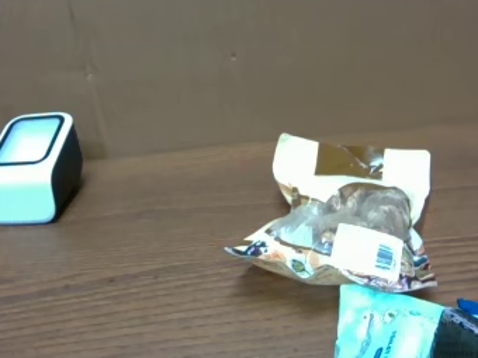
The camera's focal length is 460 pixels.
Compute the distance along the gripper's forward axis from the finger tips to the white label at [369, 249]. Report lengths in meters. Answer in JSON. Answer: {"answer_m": 0.216}
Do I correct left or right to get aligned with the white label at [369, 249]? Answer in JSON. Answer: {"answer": "right"}
